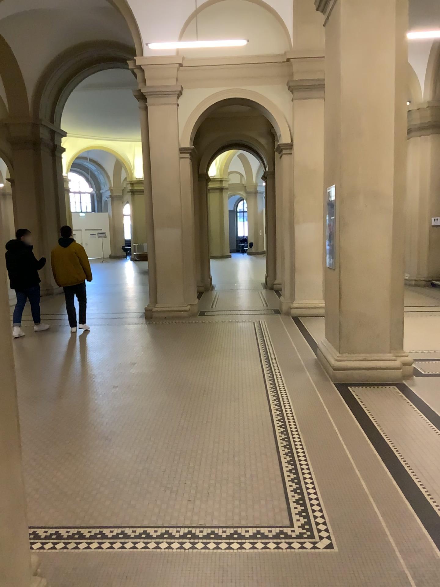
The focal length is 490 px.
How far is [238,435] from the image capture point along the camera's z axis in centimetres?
383

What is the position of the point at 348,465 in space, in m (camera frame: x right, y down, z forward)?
(0.88, 1.21, 3.31)

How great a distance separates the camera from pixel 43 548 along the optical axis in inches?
100

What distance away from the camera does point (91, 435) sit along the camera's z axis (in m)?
3.88

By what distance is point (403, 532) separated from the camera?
2580 millimetres

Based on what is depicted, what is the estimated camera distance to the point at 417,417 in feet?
13.4

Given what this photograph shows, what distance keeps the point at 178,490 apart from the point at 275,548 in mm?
780

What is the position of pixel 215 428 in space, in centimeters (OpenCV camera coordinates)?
(-3, 116, 398)

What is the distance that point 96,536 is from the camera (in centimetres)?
262

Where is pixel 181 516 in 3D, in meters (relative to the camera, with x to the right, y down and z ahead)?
(-0.22, 1.31, 2.79)

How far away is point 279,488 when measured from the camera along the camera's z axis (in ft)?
9.99

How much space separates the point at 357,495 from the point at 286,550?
0.68m

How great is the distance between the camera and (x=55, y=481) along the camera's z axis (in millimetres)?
3193

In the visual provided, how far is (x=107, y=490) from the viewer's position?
3070 mm
